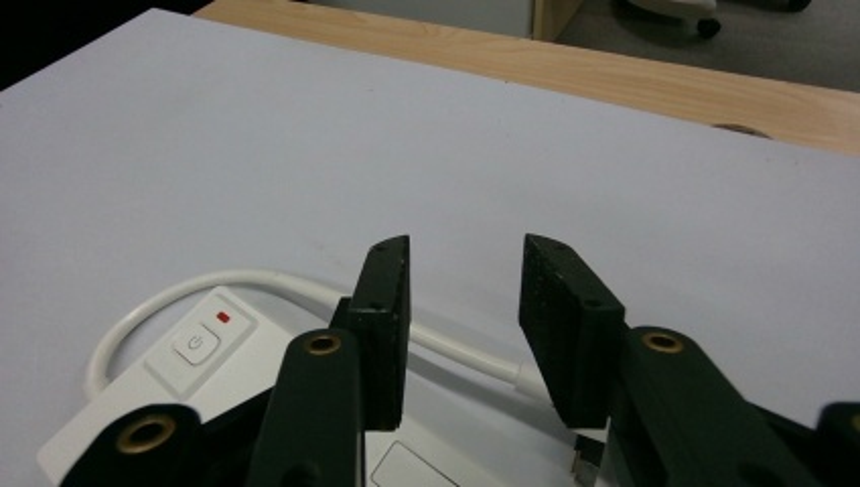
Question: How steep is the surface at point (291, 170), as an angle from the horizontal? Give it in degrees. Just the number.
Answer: 0

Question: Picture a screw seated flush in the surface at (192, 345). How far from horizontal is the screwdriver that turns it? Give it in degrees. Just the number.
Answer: 88

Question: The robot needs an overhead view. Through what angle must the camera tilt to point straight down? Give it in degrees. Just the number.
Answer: 39

